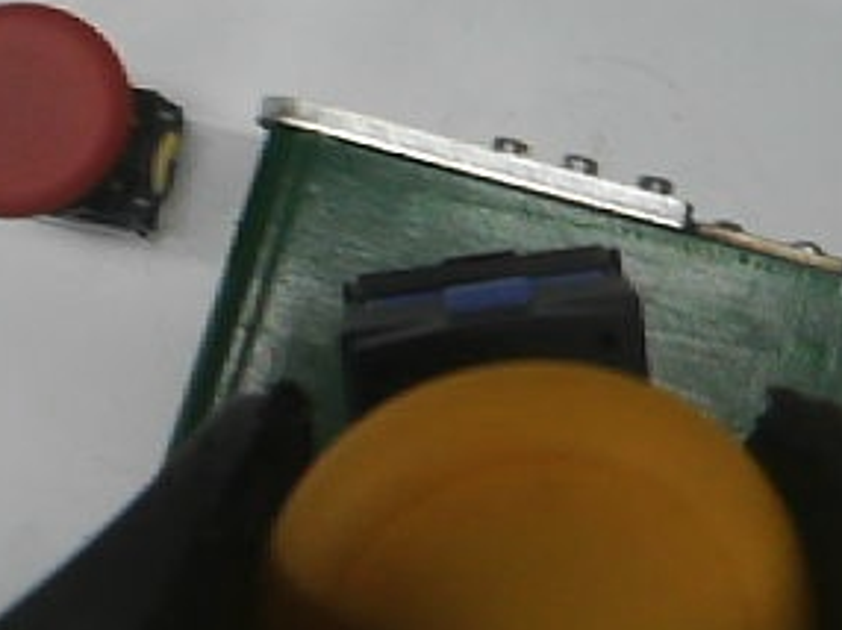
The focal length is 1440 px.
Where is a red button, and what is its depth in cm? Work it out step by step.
Location: (19, 98)
Edge pixels: (17, 4), (17, 216)
Size in pixels = 216 - 4 = 212 px
Real size ≈ 3.7 cm
Depth = focal length * real size / size in pixels = 1440 * 3.7 / 212 = 25.1 cm
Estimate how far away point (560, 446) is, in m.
0.102
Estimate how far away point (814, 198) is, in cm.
33.5
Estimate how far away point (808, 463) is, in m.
0.114
